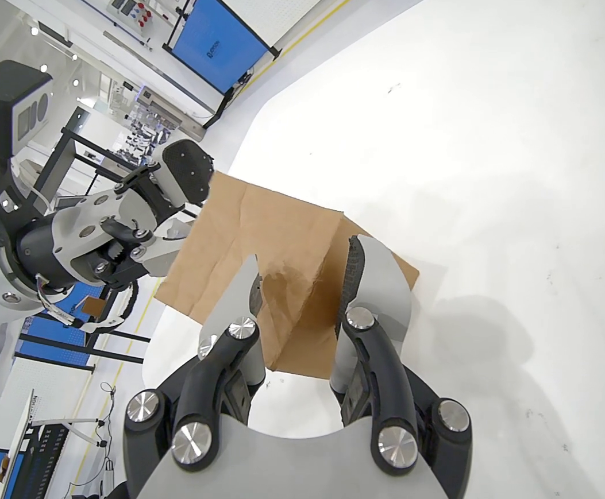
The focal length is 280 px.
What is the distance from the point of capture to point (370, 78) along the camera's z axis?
31.4cm

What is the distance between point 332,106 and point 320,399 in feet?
1.10

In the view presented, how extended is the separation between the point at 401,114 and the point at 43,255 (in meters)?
0.31

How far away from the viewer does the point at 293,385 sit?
0.696ft

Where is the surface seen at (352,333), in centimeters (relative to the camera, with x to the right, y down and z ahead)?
(1.4, 2.6, 8.2)

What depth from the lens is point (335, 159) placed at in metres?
0.30

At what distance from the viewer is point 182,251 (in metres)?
0.16

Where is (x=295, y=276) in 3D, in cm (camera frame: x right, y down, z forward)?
(-0.5, 1.3, 12.4)

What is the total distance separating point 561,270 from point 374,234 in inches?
4.67

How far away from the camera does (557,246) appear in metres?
0.12

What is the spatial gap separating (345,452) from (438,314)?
0.396 feet

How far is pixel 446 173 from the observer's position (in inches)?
7.45

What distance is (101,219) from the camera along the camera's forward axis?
18.5cm

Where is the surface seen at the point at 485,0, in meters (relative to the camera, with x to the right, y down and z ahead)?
(0.162, -0.222, 0.227)

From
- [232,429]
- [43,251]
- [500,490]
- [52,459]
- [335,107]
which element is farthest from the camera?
[52,459]

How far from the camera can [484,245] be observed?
15.1 centimetres

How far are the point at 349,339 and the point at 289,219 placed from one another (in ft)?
0.23

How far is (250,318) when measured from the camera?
9.1cm

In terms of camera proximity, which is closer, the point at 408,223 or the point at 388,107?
the point at 408,223

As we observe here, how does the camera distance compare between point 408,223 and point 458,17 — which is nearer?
point 408,223

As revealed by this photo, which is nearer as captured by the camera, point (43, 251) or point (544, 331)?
point (544, 331)

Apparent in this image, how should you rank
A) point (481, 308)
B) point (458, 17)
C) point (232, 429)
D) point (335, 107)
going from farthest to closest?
1. point (335, 107)
2. point (458, 17)
3. point (481, 308)
4. point (232, 429)

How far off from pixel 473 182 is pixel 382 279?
0.12 metres
